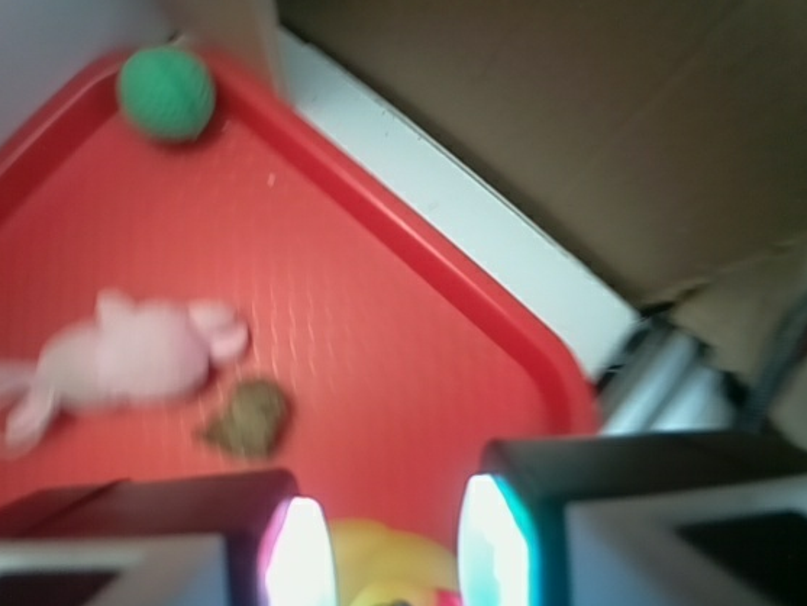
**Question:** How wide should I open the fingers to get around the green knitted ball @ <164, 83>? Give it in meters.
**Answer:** 0.039 m, roughly.

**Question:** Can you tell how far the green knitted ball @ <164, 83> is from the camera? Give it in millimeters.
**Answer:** It's 190 mm away.

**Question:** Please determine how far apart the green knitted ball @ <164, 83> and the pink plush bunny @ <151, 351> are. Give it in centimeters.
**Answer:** approx 11.1 cm

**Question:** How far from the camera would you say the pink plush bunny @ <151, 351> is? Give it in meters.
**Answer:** Around 0.177 m.

